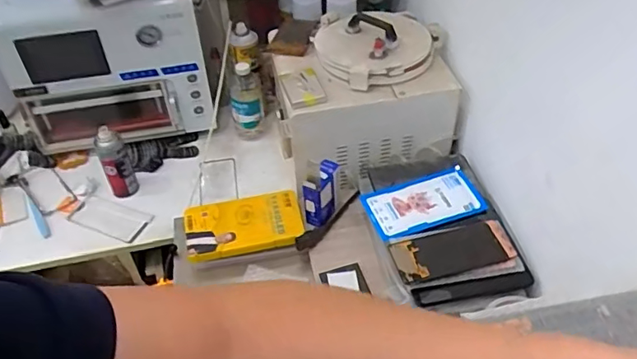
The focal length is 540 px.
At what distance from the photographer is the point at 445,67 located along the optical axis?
3.112ft

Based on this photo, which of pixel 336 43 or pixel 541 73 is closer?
pixel 336 43

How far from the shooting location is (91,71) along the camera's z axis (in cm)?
100.3

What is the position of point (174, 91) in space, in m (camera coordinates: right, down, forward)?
(-0.290, -0.176, 1.079)

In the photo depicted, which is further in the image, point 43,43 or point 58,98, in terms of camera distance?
point 58,98

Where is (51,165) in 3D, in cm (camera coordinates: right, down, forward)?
(-55.1, -2.8, 111.0)

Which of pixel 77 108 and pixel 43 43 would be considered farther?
pixel 77 108

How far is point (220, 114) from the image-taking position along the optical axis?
1.22m

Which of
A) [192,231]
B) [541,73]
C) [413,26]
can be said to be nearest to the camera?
[192,231]

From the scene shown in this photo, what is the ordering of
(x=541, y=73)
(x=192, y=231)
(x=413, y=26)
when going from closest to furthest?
(x=192, y=231)
(x=413, y=26)
(x=541, y=73)

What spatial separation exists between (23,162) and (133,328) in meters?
0.94

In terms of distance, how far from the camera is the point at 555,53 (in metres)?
1.07

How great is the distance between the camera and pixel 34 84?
101.4 centimetres

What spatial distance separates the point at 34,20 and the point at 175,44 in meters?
0.24

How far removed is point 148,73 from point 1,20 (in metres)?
0.26

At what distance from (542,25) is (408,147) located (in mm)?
374

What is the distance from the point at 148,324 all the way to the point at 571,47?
3.301 feet

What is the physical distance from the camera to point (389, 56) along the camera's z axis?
917 mm

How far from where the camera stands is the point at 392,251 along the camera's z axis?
77.3cm

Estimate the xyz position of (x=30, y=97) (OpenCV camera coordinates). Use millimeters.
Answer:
(-551, -156, 1026)

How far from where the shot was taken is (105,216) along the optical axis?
1.03 metres

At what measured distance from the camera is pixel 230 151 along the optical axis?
113.6 centimetres

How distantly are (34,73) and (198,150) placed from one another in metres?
0.33
